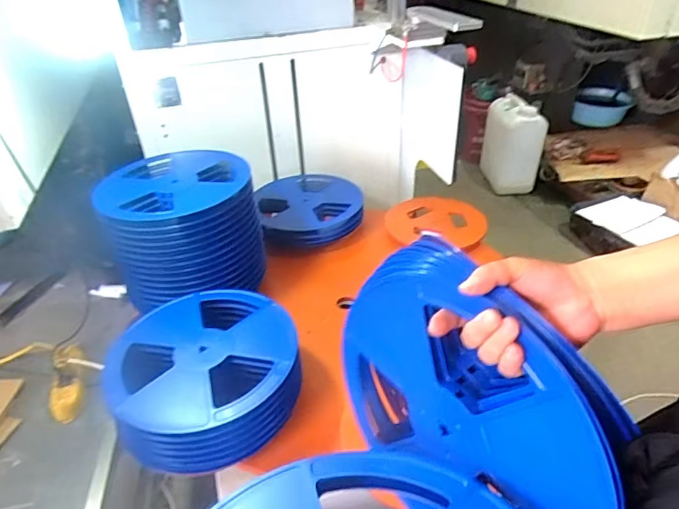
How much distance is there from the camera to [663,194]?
2030 millimetres

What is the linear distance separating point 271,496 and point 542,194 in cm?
239.2

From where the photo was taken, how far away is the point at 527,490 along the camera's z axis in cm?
41.2

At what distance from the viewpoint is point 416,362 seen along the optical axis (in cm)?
48.5

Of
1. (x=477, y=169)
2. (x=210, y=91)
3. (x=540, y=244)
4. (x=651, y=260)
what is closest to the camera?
(x=651, y=260)

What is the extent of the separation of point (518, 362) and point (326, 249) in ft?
3.00

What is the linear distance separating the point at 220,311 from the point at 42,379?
43.7cm

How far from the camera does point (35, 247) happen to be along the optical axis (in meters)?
1.91

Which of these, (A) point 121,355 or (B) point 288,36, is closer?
(A) point 121,355

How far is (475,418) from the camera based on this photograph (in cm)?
43.4

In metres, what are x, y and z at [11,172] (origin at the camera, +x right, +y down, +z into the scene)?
(-0.602, -0.151, 0.882)

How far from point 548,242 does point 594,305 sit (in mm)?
1958

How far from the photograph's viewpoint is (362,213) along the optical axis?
1.31 m

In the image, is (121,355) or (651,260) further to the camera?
(121,355)

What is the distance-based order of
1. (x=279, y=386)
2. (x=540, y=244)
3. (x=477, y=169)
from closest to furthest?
(x=279, y=386), (x=540, y=244), (x=477, y=169)

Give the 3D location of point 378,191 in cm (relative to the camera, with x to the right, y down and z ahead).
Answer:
(13.6, -21.7, 166.5)

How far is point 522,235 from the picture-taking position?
219.7cm

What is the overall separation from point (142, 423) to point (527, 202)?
85.85 inches

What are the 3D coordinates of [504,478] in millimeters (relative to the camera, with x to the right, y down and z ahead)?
(147, 199, 427)

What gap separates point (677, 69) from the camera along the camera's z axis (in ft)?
7.58

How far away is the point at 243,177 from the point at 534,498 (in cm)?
81.2

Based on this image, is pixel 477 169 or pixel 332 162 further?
pixel 477 169

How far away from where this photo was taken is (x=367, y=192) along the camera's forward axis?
5.453 ft
